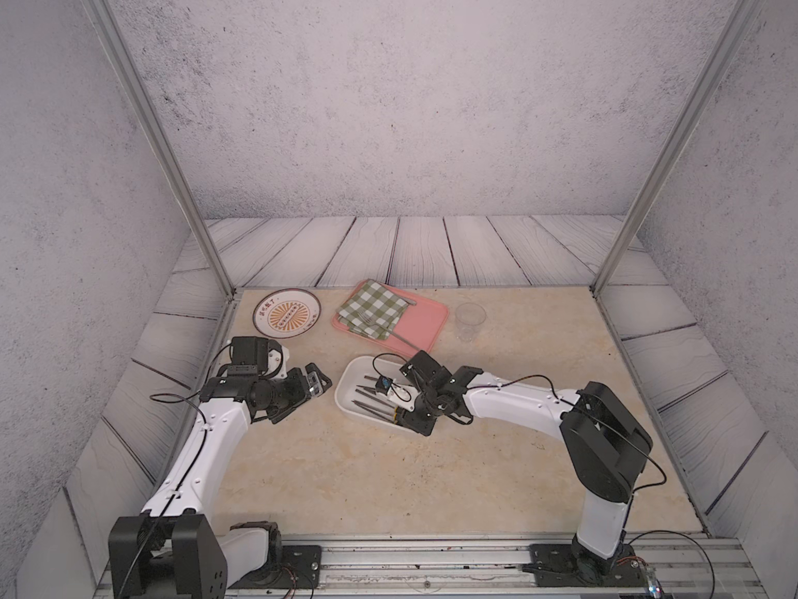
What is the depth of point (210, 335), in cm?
117.2
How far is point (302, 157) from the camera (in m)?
0.953
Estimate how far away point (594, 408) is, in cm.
53.7
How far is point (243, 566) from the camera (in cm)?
56.2
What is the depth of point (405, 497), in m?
0.837
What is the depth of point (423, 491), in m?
0.844
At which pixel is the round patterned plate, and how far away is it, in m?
(281, 313), 1.174 m
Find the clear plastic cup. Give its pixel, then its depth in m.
(468, 316), 1.118 m
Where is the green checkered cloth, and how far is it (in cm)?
(373, 310), 115.7 cm
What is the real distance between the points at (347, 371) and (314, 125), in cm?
58.3
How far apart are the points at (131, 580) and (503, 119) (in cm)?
101.0
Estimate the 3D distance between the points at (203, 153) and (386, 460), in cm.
84.7
